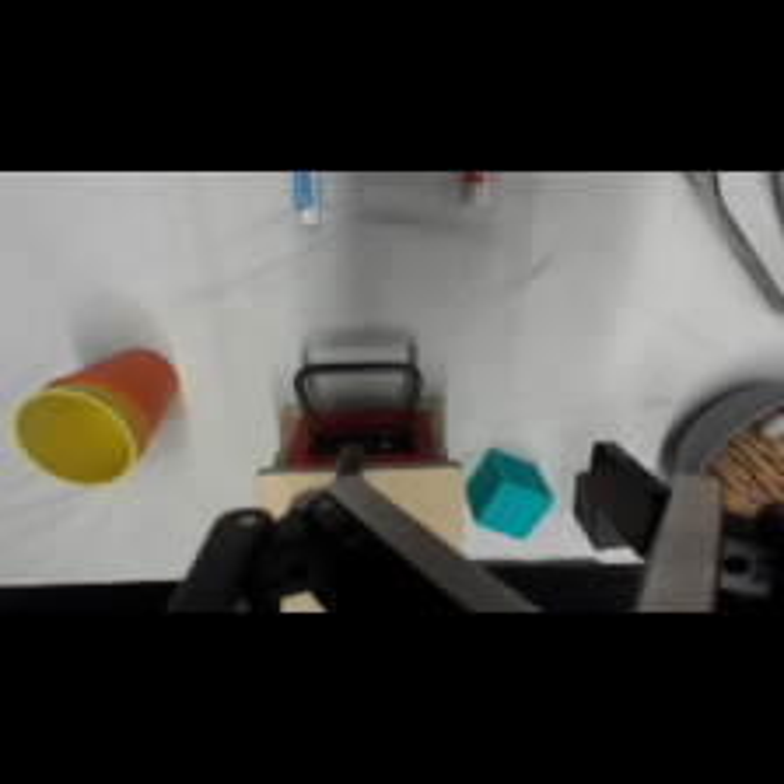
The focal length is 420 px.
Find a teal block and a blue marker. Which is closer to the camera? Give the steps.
Teal block: pixel (509, 495), depth ≈ 40.3 cm
Blue marker: pixel (309, 208), depth ≈ 31.8 cm
Compare the depths: 31.8 < 40.3
Closer to the camera: blue marker
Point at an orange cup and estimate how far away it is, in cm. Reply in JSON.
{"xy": [145, 383], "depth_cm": 33.4}
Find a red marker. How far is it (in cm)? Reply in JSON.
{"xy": [481, 194], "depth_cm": 31.8}
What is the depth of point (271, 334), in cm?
37.5
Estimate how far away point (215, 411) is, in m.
0.406
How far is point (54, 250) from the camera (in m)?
0.337
